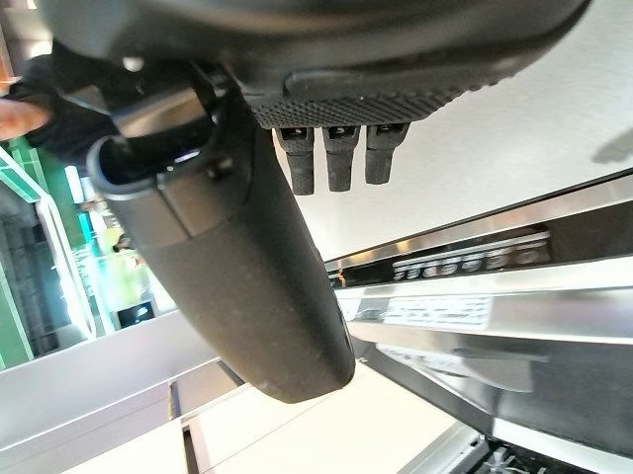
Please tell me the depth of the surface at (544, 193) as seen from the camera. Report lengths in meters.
approx. 0.184 m

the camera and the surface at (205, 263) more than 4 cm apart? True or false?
true

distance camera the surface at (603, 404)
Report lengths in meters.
approx. 0.171 m

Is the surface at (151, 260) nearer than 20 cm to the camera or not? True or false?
true

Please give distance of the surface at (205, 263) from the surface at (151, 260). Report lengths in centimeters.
approx. 1.3 cm

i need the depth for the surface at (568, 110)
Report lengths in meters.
approx. 0.159 m

